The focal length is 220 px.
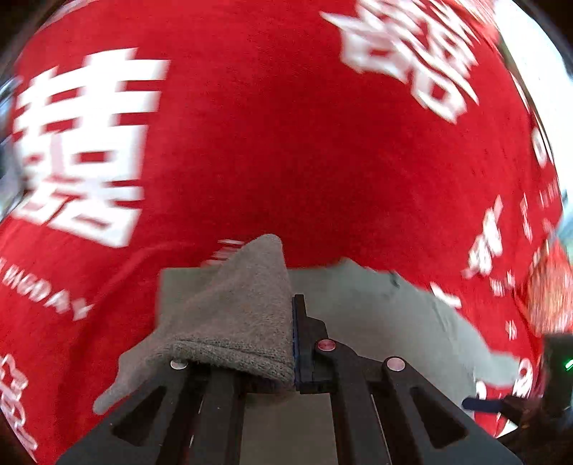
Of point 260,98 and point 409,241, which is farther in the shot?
point 409,241

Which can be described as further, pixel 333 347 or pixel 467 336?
pixel 467 336

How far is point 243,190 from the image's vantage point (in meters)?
0.254

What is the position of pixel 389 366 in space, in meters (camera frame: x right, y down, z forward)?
(0.036, 0.044, 0.064)

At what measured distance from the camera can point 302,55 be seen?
6.49 inches

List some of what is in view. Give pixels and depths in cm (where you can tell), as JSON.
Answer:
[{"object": "grey garment", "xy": [236, 315]}, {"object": "red cloth", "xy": [287, 143], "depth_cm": 22.2}]

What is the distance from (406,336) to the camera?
272 millimetres

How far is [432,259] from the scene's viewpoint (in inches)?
13.62

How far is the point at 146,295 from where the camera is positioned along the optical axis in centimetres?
21.5

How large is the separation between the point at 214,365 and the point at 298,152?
219 mm

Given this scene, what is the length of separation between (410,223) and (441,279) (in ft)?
0.737

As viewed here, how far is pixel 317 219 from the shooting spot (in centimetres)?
27.6

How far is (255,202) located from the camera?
0.263 metres

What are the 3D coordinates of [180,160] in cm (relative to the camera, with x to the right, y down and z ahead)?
(-12.7, -9.9, 22.8)

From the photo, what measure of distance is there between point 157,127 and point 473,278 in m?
0.707

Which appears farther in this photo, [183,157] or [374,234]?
[374,234]

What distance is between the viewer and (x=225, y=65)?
0.171 metres

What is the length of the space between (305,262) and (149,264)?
21.5 cm
